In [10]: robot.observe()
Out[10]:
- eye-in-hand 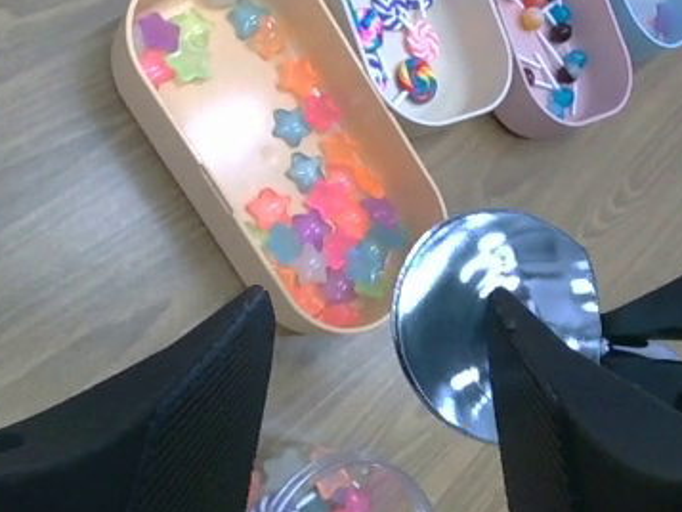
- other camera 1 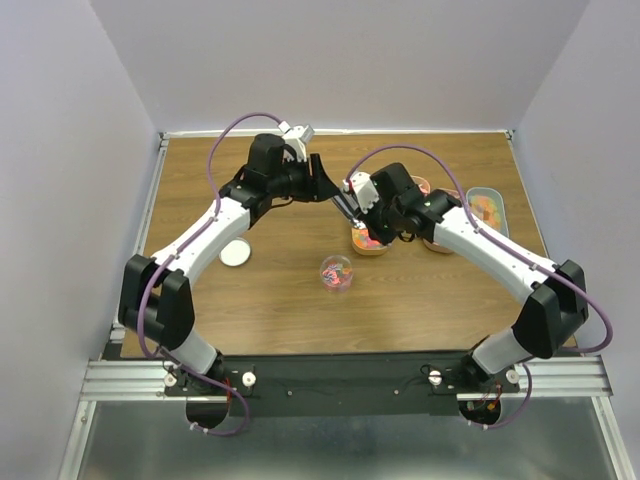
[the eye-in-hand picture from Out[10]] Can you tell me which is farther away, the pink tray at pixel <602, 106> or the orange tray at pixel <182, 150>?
the pink tray
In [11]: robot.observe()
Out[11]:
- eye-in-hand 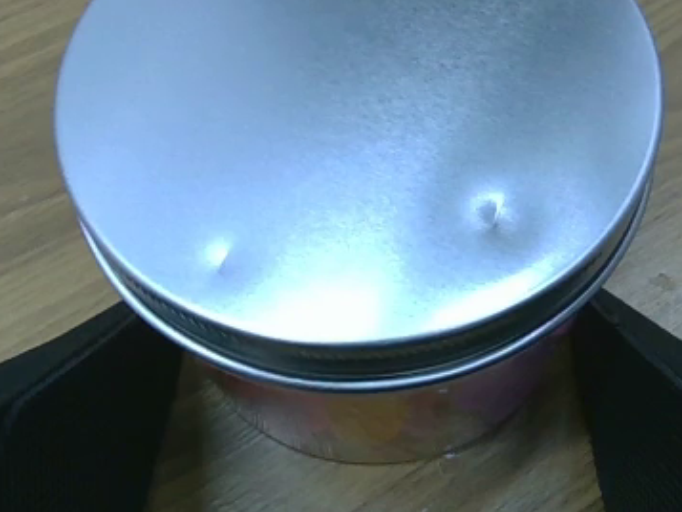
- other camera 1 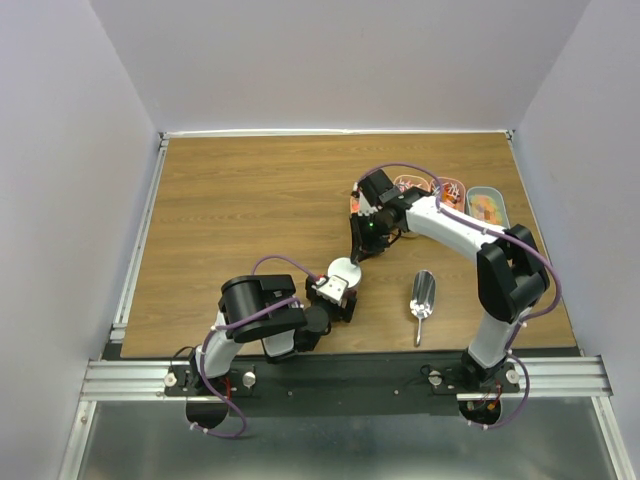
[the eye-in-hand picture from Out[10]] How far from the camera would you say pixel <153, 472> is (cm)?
8.4 cm
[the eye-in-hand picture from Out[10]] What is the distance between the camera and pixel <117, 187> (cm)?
35.1 cm
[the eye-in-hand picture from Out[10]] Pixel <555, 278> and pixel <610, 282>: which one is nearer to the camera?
pixel <555, 278>
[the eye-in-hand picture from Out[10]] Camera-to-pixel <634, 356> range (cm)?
23.0 cm
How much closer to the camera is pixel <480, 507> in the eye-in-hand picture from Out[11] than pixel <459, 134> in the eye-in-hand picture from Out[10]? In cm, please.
31.4 cm
